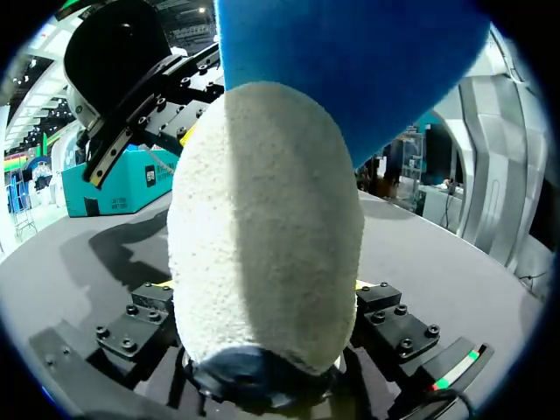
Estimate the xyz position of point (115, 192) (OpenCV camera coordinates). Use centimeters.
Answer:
(-35.7, -3.8, 30.8)

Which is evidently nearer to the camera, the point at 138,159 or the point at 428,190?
the point at 138,159

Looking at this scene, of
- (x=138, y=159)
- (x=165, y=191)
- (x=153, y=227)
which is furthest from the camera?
(x=165, y=191)

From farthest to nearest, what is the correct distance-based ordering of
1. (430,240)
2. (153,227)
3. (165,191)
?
(165,191) → (153,227) → (430,240)

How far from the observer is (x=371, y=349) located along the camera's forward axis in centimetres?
4.9

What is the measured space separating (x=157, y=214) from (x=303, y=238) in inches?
14.85

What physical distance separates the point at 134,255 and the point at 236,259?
226 mm

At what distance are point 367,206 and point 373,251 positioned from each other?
0.678 feet

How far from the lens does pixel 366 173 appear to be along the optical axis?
2.852m

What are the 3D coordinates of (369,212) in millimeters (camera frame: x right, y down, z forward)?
(198, 7, 342)

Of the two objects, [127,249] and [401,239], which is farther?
[401,239]

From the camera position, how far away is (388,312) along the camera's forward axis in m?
0.060

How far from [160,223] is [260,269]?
1.044ft

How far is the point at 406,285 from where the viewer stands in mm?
134

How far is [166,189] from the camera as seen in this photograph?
1.708ft

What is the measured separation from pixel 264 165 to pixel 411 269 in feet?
0.676

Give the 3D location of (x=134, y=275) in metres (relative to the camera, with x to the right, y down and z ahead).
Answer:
(-0.149, 0.072, 0.149)

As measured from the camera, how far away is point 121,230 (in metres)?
0.250

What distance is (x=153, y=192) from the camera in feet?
1.410

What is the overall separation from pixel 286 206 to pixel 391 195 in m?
3.729

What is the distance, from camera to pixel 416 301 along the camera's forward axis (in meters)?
0.111

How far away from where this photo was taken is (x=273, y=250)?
4.4 cm

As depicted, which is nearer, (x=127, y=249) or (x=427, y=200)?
(x=127, y=249)
